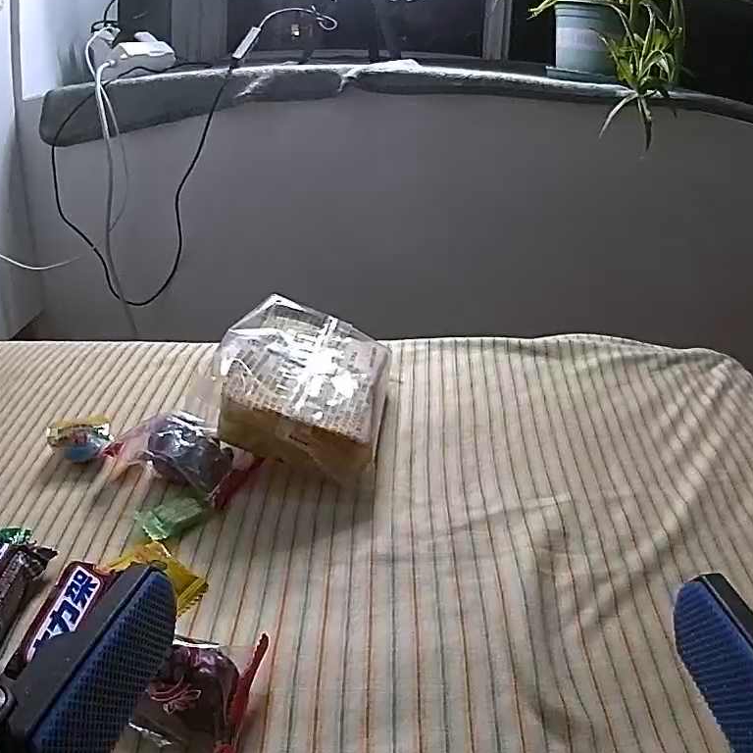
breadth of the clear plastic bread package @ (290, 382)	9 centimetres
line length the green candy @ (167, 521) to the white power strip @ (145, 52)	71 centimetres
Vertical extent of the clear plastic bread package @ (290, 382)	5 centimetres
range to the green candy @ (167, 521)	27 centimetres
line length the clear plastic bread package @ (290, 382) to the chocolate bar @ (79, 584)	15 centimetres
